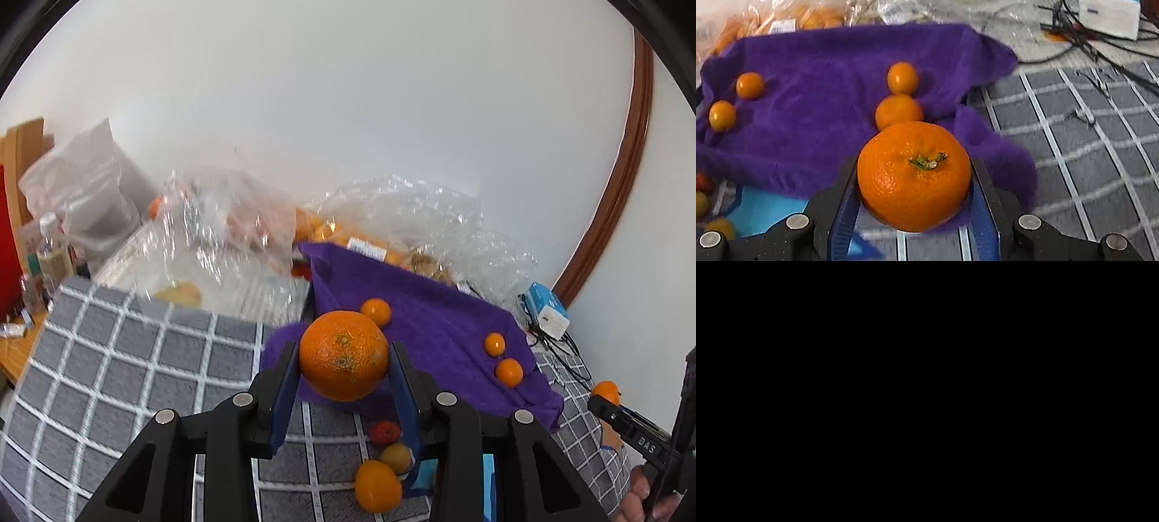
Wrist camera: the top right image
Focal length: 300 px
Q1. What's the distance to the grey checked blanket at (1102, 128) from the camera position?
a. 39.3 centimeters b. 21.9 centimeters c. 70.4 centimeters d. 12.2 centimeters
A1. b.

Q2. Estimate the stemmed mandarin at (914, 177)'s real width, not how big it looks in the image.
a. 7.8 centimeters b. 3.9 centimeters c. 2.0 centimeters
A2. b.

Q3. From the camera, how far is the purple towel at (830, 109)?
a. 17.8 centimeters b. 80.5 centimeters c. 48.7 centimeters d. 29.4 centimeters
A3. d.

